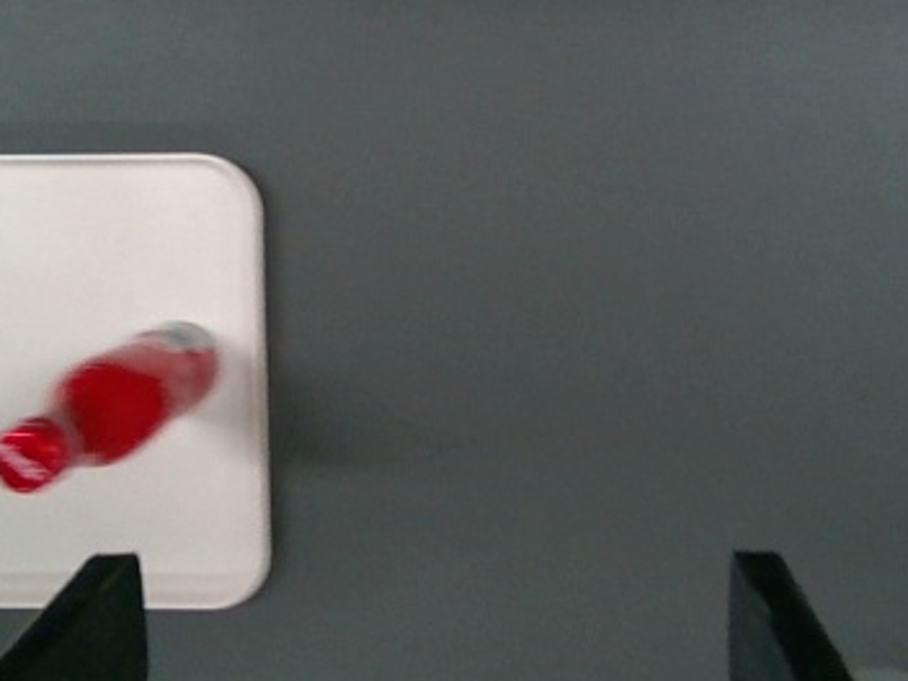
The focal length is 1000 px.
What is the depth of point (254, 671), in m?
0.599
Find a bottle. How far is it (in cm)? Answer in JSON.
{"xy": [112, 403], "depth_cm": 45.4}
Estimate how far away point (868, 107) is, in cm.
57.4
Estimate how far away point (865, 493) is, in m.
0.591
